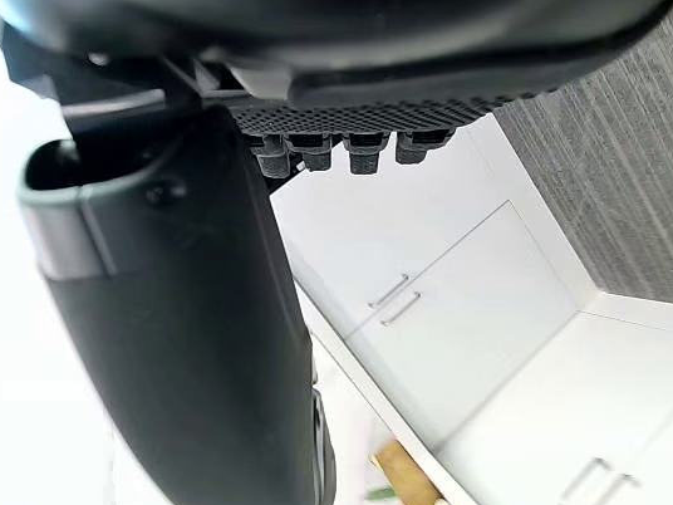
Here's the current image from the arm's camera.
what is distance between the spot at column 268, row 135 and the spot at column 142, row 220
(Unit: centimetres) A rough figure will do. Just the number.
7
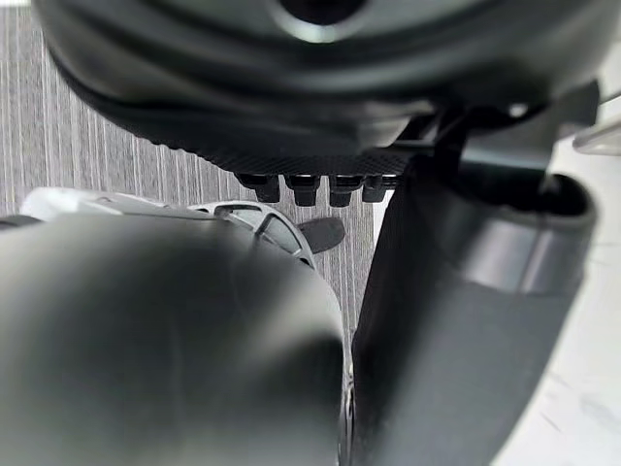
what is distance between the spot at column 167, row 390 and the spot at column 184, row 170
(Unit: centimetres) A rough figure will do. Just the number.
59
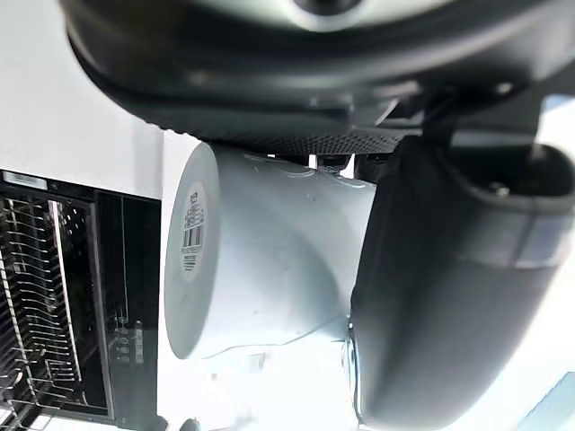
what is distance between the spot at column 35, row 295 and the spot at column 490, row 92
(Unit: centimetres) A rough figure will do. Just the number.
71
